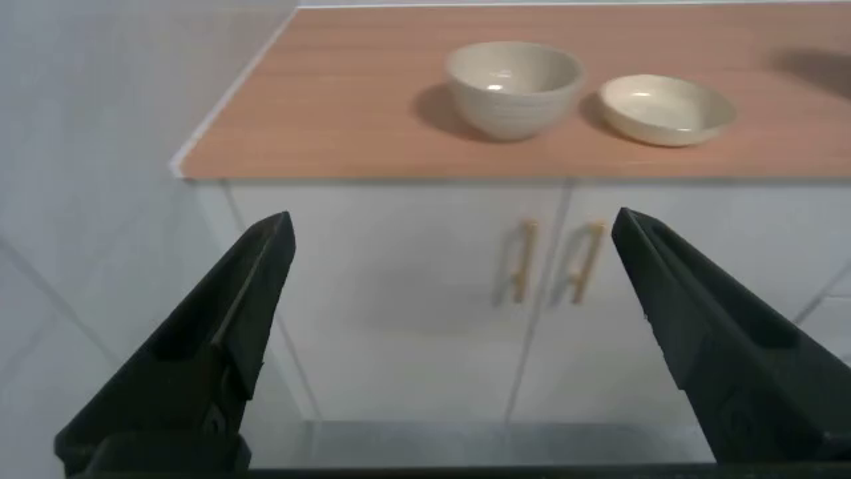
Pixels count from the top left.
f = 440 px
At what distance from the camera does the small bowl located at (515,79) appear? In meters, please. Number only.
0.523

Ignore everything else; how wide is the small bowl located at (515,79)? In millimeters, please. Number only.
121

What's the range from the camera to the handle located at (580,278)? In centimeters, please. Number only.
58.2

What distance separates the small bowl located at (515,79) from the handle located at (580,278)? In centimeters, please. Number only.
27.1

